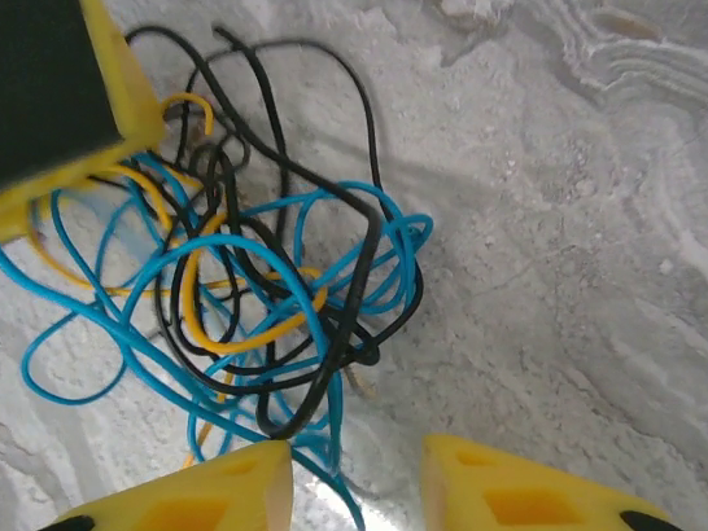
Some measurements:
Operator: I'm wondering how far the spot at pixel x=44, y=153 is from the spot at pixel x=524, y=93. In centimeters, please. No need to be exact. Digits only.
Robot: 11
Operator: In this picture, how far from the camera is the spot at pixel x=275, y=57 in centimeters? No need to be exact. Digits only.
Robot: 15
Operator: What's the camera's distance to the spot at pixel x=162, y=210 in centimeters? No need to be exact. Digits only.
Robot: 15
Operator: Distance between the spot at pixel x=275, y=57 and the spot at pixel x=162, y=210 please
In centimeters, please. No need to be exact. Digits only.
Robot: 6
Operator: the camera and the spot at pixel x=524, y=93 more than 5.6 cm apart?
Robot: yep
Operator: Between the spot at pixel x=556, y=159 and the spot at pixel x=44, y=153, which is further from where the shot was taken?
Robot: spot at pixel x=556, y=159
